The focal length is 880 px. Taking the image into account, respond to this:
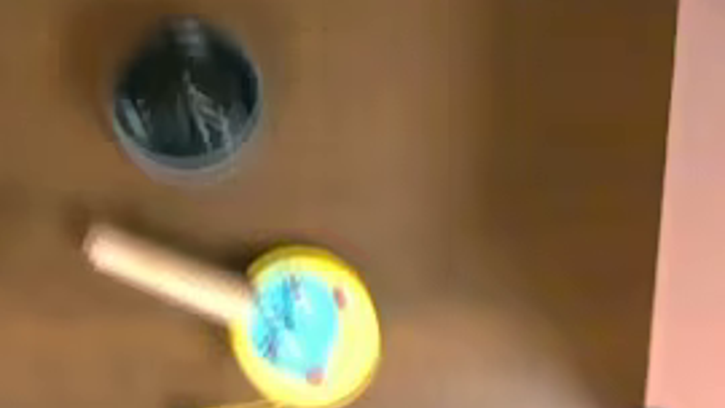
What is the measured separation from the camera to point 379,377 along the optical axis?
1.071ft

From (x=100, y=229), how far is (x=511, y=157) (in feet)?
0.510

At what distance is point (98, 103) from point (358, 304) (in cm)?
11.7

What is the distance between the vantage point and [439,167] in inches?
13.20

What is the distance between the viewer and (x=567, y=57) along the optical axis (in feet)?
1.150

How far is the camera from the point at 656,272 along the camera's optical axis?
356mm

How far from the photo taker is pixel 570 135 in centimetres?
34.9

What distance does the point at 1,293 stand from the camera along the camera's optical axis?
0.959 ft

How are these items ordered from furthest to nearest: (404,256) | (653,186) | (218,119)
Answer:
(653,186)
(404,256)
(218,119)

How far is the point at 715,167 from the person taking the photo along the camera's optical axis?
330 millimetres

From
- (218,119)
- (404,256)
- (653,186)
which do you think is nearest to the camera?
(218,119)

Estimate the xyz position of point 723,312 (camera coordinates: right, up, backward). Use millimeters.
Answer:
(118, -36, -319)

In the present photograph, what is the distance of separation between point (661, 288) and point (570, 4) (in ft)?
0.370

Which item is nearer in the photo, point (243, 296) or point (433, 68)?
point (243, 296)

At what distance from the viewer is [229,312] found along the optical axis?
0.297 m

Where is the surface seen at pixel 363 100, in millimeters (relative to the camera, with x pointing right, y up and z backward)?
(-1, 39, -329)

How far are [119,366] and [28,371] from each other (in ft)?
0.105

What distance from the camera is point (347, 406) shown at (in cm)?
32.3

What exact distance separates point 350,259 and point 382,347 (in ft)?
0.112

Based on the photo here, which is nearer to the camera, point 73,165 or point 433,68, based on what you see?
point 73,165

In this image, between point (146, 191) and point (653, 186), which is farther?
point (653, 186)

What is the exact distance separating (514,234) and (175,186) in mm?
128

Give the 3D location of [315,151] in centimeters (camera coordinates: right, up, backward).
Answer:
(-1.8, 1.9, -32.4)
